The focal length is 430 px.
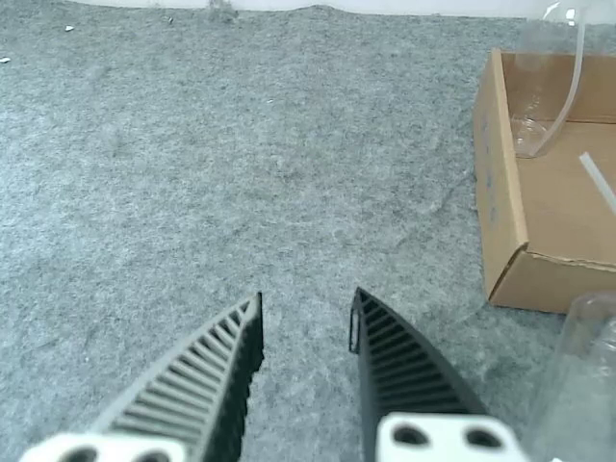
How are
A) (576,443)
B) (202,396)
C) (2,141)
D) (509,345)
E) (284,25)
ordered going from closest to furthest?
(202,396)
(576,443)
(509,345)
(2,141)
(284,25)

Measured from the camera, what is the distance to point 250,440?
18.8cm

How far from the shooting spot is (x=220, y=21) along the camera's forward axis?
16.39 inches

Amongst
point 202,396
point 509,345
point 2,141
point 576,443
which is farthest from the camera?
point 2,141

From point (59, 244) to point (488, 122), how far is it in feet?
0.865

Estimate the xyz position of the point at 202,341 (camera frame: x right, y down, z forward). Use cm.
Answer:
(-2.6, 2.6, 10.7)

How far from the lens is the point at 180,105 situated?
34.0cm

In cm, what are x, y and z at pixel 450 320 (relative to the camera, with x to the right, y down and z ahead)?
(7.2, 4.3, 21.6)

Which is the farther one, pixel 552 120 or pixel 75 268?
pixel 552 120

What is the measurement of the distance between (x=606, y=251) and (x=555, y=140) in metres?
0.090

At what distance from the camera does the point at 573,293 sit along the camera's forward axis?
0.634ft

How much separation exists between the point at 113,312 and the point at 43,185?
12.3 centimetres

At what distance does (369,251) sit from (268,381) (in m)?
0.090

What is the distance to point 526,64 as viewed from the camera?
0.269 meters

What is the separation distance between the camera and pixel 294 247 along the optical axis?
0.249 m

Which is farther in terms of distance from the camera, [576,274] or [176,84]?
[176,84]

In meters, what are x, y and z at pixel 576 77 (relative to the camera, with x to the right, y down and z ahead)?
(0.159, -0.093, 0.256)

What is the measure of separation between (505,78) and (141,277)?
0.835 feet

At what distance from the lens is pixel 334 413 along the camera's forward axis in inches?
7.60

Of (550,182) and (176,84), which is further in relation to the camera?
(176,84)

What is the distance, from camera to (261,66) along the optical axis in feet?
1.195

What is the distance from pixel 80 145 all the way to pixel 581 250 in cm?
33.3

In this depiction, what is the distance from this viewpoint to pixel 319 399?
197 mm
